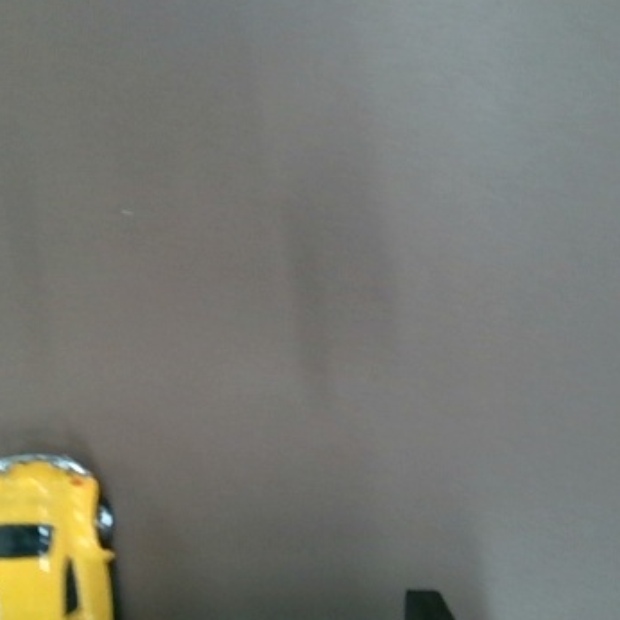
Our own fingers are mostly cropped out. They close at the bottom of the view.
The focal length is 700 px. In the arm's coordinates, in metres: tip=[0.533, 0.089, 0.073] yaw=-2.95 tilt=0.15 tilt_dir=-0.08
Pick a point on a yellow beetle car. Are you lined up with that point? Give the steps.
Yellow beetle car: at (40, 529)
Where the gripper would land: (254, 503)
Offset right in the picture ≈ -0.067 m
Offset up in the picture ≈ -0.003 m
Picture right, in the arm's axes = (cos(yaw), sin(yaw)) = (cos(-2.95), sin(-2.95)) = (-0.982, -0.190)
Picture up, in the arm's axes = (-sin(yaw), cos(yaw)) = (0.190, -0.982)
Move = offset right · picture right + offset up · picture up = -0.067 · (-0.982, -0.190) + (-0.003) · (0.190, -0.982) = (0.065, 0.016) m
New position = tip + move = (0.533, 0.089) + (0.065, 0.016) = (0.598, 0.105) m
Distance to move = √(0.065² + 0.016²) = 0.067 m
Lined up (within 0.02 m)? 0.067 ≥ 0.02, so no
